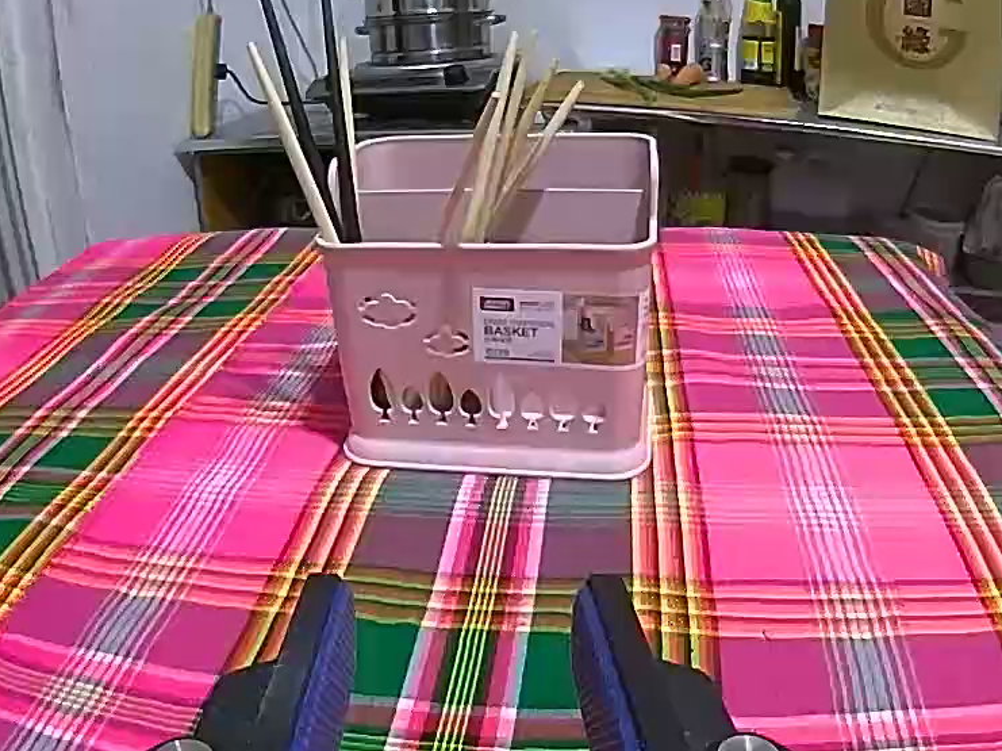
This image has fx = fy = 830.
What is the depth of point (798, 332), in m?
0.502
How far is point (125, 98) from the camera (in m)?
1.294
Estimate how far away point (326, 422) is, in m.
0.439
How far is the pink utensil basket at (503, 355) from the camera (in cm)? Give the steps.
True span ≈ 13.8 cm
Edge pixels: (331, 298), (649, 307)
Span in pixels = √((649 − 331)² + (307 − 298)²) = 318 px
Depth = focal length × true span / span in pixels = 830 × 13.8 / 318 = 36.0 cm
